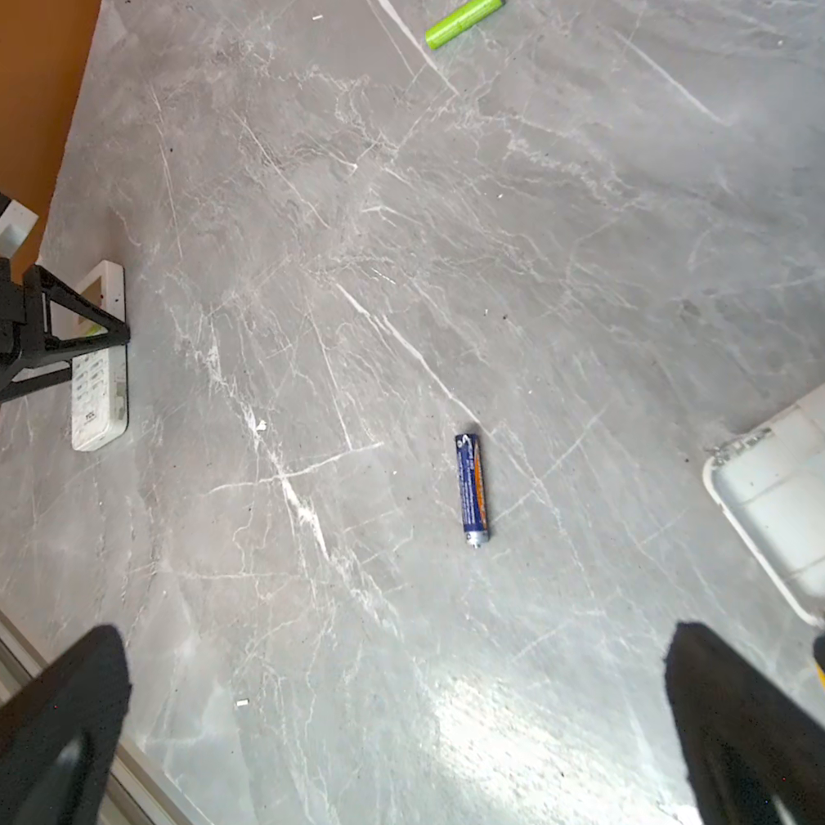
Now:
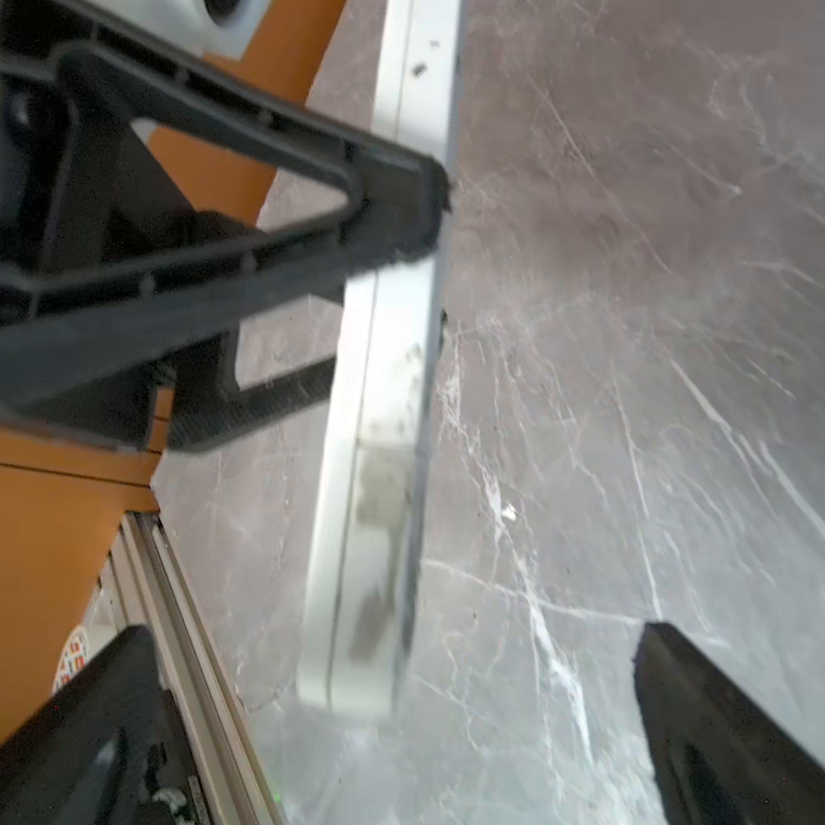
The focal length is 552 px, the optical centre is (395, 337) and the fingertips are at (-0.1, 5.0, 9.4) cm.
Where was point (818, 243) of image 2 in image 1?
[395, 188]
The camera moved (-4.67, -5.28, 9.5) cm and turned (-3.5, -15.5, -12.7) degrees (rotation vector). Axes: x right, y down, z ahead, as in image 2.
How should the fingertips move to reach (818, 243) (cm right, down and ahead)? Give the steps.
In image 1: (395, 188)
Lens distortion: small
Without the rotation = (395, 188) rotated by (3.5, 15.5, 12.7) degrees = (588, 165)
Shift in x = 588 - 818 = -230 px
Pixels from centre = 588 - 395 = 193 px
Depth = (focal length * move right - pixels from centre * move ahead) / shift = (552 * (-4.67) - 193 * 9.5) / (-230) = (-2577.84 - 1833.5) / (-230) = -4411.34 / (-230) = 19.2 cm
Right of the camera ~ 14.8 cm
Down from the camera ~ -3.1 cm
From the fingertips = (right, down, depth) - fingertips = (14.8, -3.1, 19.2) - (-0.1, 5.0, 9.4) = (14.9, -8.1, 9.8) cm
Between the fingers? no
